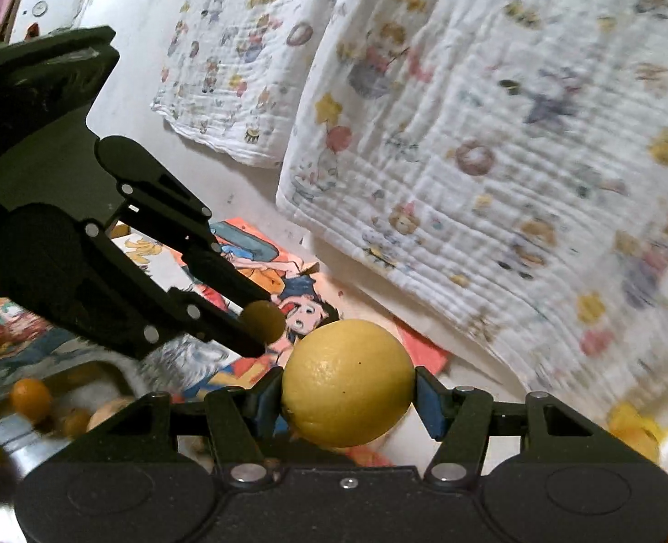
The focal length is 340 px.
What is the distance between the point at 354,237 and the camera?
0.346m

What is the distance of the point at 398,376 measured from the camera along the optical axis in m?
0.122

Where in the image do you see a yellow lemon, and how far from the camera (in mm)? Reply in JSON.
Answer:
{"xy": [348, 382], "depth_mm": 116}

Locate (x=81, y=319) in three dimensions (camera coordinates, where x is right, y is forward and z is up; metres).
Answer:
(-0.098, 0.105, -0.017)

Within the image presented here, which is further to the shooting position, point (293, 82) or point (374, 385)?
point (293, 82)

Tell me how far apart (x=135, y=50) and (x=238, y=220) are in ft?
2.528

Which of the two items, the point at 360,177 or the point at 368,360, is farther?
the point at 360,177

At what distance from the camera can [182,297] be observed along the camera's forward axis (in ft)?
0.489

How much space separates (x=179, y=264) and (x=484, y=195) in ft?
1.132

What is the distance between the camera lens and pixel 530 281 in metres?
0.260

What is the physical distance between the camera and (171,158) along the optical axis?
2.160ft

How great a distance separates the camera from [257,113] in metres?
0.411

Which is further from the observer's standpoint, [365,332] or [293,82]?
[293,82]

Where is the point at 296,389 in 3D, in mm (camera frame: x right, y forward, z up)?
(-14, 120, -43)

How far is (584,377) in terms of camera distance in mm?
232

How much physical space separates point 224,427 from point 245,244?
0.420 meters

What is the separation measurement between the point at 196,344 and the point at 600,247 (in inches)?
14.26

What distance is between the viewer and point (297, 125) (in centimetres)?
32.9

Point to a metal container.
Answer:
(12, 434)
